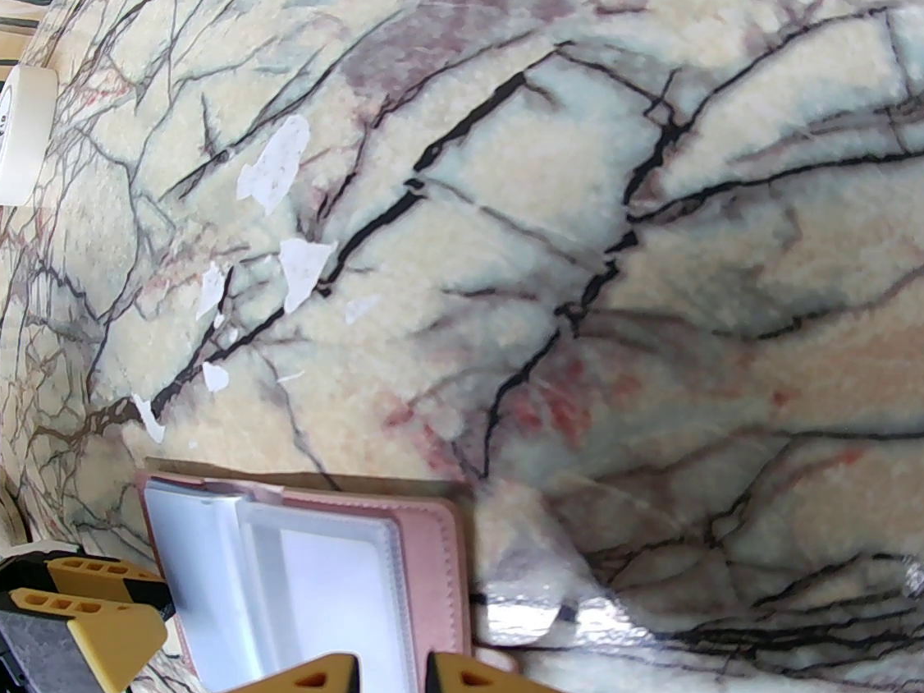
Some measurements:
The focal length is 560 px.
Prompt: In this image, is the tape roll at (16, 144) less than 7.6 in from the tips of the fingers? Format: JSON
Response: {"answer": false}

